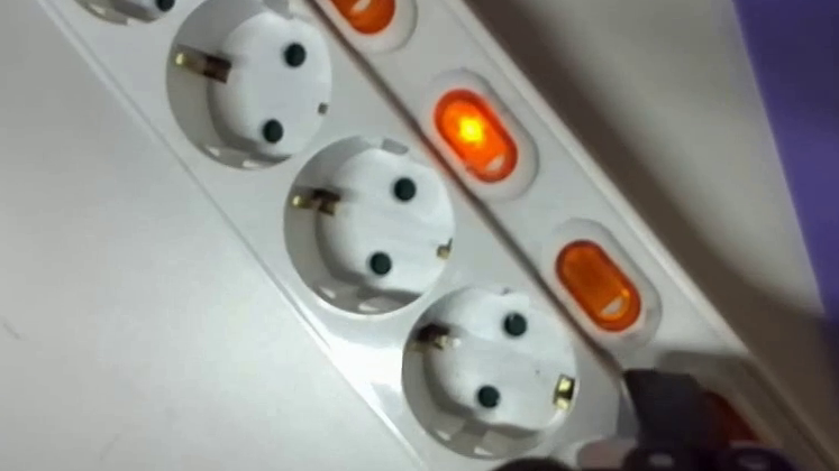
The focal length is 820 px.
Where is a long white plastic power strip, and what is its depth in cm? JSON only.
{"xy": [457, 333], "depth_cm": 19.4}
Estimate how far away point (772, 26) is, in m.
0.199
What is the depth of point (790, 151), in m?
0.202
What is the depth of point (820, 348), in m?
0.207
